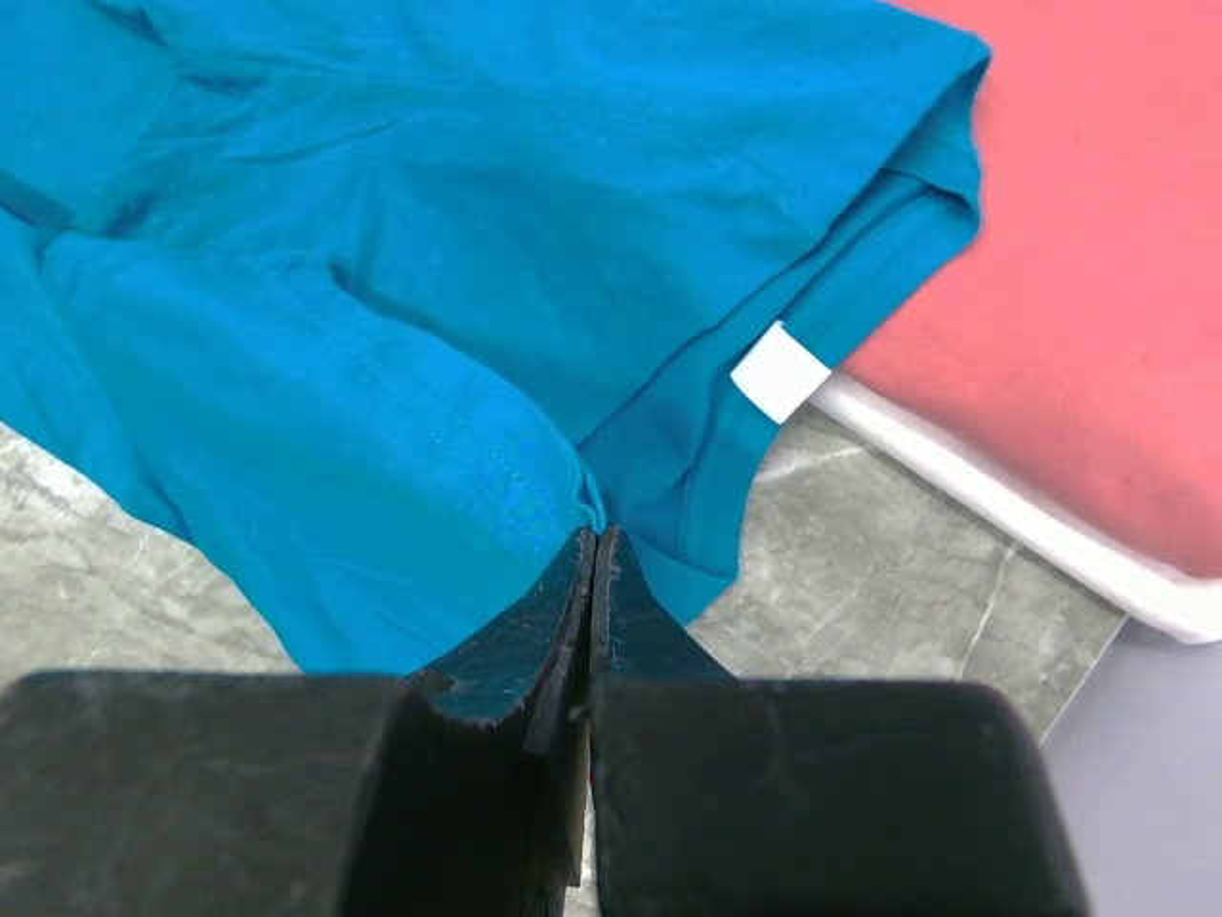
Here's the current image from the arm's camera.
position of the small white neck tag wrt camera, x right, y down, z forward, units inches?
(1.9, -1.0, 9.4)
